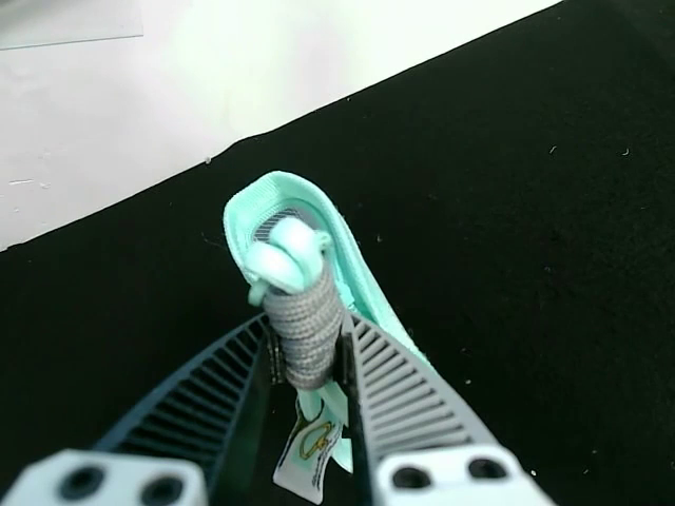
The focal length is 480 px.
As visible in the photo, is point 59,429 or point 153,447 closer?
point 153,447

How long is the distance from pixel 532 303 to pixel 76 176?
49.1cm

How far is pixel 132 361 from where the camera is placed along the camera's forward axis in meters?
0.45

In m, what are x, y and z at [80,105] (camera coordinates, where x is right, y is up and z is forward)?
(-0.246, 0.141, 0.480)

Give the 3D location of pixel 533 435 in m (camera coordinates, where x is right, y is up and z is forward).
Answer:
(0.137, -0.126, 0.321)

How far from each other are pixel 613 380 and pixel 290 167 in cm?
34.1

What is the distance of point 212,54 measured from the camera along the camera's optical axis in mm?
475

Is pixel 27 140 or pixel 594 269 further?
pixel 27 140

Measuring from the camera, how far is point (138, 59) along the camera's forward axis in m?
0.46

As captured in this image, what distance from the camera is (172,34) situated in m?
0.45

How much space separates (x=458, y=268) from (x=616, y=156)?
0.534 feet

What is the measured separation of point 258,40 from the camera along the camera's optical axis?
1.563 ft

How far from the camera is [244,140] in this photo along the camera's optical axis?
0.55 m

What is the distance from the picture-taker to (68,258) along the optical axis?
0.54 meters

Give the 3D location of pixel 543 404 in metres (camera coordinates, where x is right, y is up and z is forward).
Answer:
(0.147, -0.107, 0.328)

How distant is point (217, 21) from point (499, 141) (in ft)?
0.93

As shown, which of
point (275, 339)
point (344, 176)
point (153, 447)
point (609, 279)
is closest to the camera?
point (153, 447)

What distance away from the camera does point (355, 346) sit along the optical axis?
11.4 cm

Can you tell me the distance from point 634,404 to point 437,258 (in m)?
0.17

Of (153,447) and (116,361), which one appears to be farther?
(116,361)

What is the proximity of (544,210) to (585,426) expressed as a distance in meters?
0.17

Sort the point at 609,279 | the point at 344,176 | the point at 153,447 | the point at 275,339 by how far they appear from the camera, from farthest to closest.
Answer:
1. the point at 344,176
2. the point at 609,279
3. the point at 275,339
4. the point at 153,447

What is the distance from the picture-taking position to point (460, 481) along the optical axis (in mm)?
72
